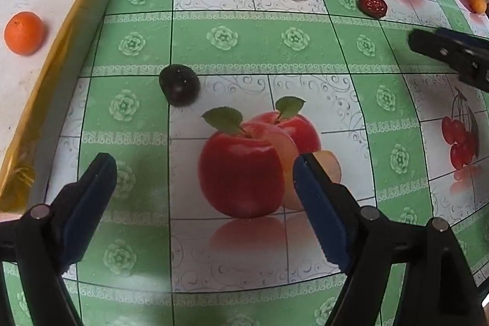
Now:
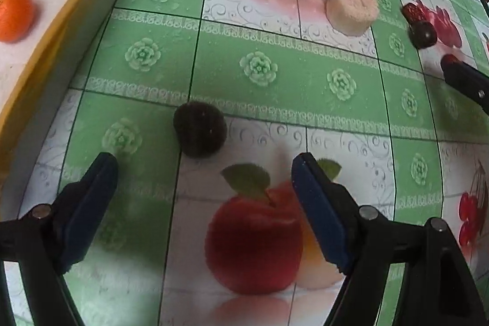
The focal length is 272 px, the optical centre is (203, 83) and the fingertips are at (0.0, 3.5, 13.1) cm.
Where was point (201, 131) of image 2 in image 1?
[181, 85]
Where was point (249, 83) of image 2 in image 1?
[216, 50]
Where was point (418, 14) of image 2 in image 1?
out of view
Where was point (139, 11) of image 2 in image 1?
[125, 14]
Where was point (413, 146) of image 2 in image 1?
[375, 79]
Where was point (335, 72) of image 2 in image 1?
[289, 30]
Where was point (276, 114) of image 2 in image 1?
[241, 69]
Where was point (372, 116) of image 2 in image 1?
[328, 59]
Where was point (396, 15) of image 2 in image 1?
out of view
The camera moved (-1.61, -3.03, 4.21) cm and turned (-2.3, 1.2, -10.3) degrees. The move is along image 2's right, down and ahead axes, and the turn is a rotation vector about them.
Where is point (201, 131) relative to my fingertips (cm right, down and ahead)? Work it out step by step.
Same point in image 1: (181, 85)
Lens distortion: small
With the camera's turn undone = (181, 85) rotated by (2.3, -1.2, 10.3) degrees = (176, 70)
Parallax in y = 70 − 131 = -61 px
Pixels from centre = 70 − 83 = -13 px
Depth = (focal length × move down − pixels from centre × move ahead) ÷ parallax = (272 × (-3.03) − (-13) × 4.21) ÷ (-61) = (-824.16 − (-54.73)) ÷ (-61) = -769.43 ÷ (-61) = 12.6 cm
Right of the camera = (x − centre x) × depth ÷ focal length = (201 − 203) × 12.6 ÷ 272 = -0.1 cm
Down from the camera = (y − centre y) × depth ÷ focal length = (131 − 83) × 12.6 ÷ 272 = 2.2 cm
Offset = (right, down, depth) − fingertips = (-0.1, 2.2, 12.6) − (0.0, 3.5, 13.1) = (-0.1, -1.3, -0.5) cm
Between the fingers? maybe
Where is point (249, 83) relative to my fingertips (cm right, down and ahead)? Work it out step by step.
Same point in image 1: (216, 50)
Lens distortion: small
With the camera's turn undone = (216, 50) rotated by (2.3, -1.2, 10.3) degrees = (217, 41)
Parallax in y = 41 − 83 = -42 px
Pixels from centre = 41 − 83 = -42 px
Depth = (focal length × move down − pixels from centre × move ahead) ÷ parallax = (272 × (-3.03) − (-42) × 4.21) ÷ (-42) = (-824.16 − (-176.82)) ÷ (-42) = -647.34 ÷ (-42) = 15.4 cm
Right of the camera = (x − centre x) × depth ÷ focal length = (249 − 203) × 15.4 ÷ 272 = 2.6 cm
Down from the camera = (y − centre y) × depth ÷ focal length = (83 − 83) × 15.4 ÷ 272 = 0.0 cm
Offset = (right, down, depth) − fingertips = (2.6, 0.0, 15.4) − (0.0, 3.5, 13.1) = (2.6, -3.5, 2.3) cm
Between the fingers? no
